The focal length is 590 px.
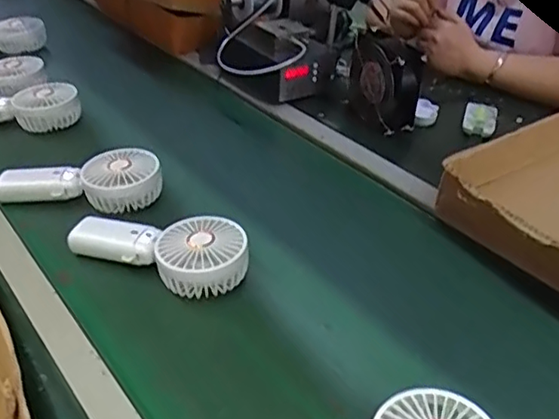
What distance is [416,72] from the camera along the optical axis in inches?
31.42

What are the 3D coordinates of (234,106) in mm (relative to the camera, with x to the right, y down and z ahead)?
(-70, -159, 915)

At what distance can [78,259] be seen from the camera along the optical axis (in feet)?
1.96

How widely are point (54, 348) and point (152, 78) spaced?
63.7 centimetres

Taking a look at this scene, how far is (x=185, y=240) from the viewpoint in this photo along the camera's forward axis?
0.57 meters

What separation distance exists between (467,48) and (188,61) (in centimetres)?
48.5

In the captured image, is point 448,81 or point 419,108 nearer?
point 419,108

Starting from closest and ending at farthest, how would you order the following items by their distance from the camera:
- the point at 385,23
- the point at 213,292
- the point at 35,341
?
the point at 35,341, the point at 213,292, the point at 385,23

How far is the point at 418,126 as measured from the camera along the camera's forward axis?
2.849ft

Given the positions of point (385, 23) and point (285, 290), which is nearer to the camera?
point (285, 290)

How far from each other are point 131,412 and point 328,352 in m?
0.18

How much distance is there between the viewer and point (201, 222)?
58.9cm

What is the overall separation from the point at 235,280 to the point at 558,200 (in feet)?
1.28

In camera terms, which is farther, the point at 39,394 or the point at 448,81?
the point at 448,81

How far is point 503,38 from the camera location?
3.430 feet

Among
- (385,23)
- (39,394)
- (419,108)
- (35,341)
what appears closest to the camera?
(39,394)

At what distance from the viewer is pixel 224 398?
0.53m

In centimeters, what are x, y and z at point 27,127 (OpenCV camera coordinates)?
(-34.2, -11.1, 80.1)

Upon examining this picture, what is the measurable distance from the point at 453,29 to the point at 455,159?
0.39 m

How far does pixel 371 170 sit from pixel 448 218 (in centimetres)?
14.5

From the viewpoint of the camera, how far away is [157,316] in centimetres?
56.4

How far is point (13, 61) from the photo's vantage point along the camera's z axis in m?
0.90

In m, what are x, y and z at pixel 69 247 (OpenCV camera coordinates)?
(-0.211, 0.038, 0.595)
